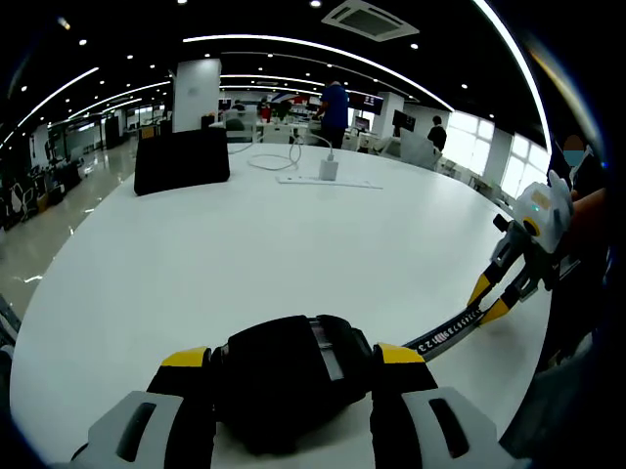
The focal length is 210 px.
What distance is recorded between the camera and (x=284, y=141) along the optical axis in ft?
9.551

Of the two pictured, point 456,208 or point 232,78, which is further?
point 232,78

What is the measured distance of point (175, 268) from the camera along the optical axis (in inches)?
7.99

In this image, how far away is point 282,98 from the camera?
16.566 feet

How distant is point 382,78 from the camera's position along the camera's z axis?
378.9 centimetres

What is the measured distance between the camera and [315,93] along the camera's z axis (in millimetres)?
5035

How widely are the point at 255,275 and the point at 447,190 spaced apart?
964 millimetres

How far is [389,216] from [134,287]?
0.429 metres

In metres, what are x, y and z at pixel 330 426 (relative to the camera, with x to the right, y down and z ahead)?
(0.019, 0.124, 0.104)

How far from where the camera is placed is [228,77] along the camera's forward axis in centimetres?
428.3

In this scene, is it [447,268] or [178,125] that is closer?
[447,268]

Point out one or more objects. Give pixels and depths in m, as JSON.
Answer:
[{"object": "black tape measure case", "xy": [292, 376], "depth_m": 0.066}]

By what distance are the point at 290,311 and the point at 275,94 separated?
682.6 centimetres

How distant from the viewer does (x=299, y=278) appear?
220 millimetres

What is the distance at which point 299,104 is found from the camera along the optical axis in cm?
486.4

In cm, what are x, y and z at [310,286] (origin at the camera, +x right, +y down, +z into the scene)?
(0.8, 4.0, 21.3)

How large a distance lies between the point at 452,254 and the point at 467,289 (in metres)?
0.093

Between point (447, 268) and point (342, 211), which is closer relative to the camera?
point (447, 268)
